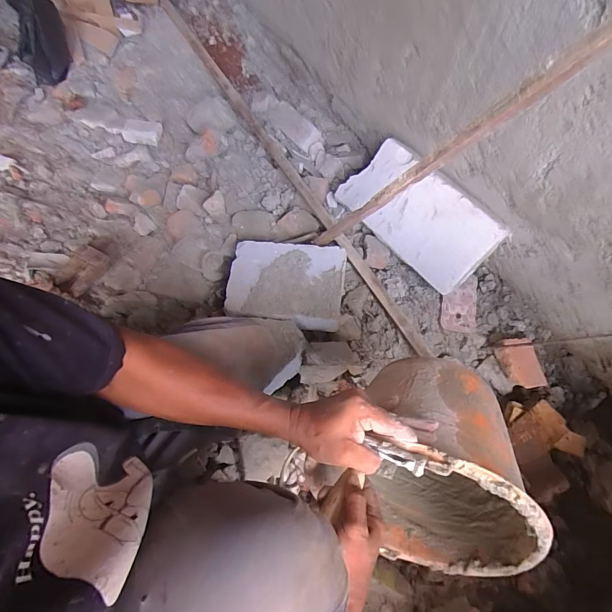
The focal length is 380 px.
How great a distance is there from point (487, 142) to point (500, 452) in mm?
592

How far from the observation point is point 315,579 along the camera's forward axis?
28.2 centimetres

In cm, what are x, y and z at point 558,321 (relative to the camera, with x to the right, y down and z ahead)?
(55.2, 3.5, 82.5)

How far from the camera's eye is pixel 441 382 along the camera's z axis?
50.5 cm

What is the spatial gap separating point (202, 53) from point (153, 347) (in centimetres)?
106.4

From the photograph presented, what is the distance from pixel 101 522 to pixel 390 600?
0.56 meters

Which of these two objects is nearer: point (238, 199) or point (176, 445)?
point (176, 445)

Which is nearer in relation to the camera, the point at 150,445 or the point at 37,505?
the point at 37,505

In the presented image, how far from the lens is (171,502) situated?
0.38 m

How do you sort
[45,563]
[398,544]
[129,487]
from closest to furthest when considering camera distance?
1. [45,563]
2. [129,487]
3. [398,544]

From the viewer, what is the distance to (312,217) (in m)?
0.98

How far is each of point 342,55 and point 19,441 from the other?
40.48 inches

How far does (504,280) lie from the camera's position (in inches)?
35.08

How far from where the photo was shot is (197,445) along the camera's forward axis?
48.1cm

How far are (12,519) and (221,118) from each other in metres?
1.08

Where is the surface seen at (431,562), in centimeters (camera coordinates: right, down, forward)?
(17.2, 35.2, 51.7)

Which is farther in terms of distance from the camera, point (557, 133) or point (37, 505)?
point (557, 133)

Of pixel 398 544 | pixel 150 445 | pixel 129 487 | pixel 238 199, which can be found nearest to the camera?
pixel 129 487

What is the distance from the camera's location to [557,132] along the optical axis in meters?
0.63

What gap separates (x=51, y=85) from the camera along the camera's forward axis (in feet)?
3.58

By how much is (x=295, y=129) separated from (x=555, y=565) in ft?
3.82

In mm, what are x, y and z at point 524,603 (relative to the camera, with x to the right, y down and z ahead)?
(386, 525, 667)

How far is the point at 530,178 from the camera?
2.334ft
